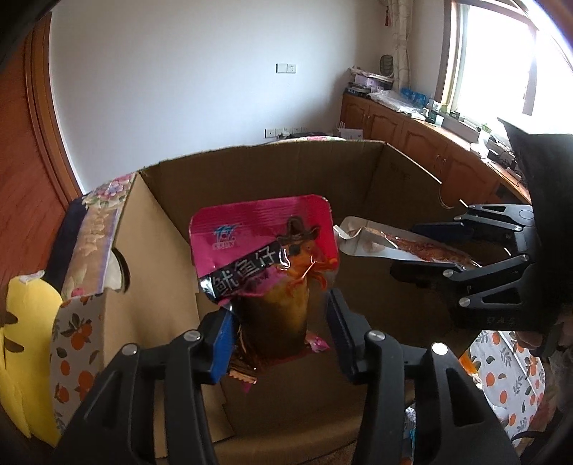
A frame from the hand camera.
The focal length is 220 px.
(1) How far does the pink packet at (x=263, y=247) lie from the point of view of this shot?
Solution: 11.4 cm
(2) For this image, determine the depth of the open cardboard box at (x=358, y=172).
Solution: 27.7 cm
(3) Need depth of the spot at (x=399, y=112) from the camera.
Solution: 125.0 cm
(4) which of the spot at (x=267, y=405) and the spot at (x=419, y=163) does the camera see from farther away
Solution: the spot at (x=419, y=163)
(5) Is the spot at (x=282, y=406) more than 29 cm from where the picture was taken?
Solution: no
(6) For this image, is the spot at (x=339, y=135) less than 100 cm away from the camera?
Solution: no
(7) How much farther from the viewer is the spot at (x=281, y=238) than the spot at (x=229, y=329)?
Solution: 3.2 cm
